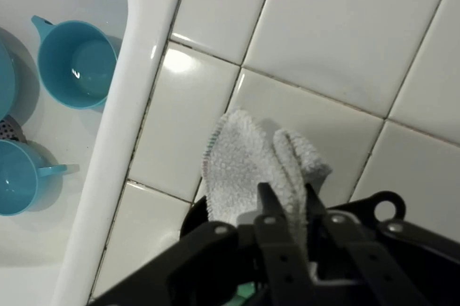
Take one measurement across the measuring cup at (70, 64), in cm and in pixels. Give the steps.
Physical size ≈ 9.9 cm
Edges: (65, 105), (76, 20)
Apparent size = √((76 - 65)² + (105 - 20)²) = 86 px
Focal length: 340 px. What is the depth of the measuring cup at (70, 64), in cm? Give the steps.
Distance = focal length · physical size / apparent size = 340 · 9.9 / 86 = 39.1 cm
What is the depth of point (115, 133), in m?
0.269
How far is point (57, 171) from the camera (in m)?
0.461
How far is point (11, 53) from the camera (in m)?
0.458
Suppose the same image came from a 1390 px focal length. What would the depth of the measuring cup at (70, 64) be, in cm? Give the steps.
Distance = focal length · physical size / apparent size = 1390 · 9.9 / 86 = 160.0 cm
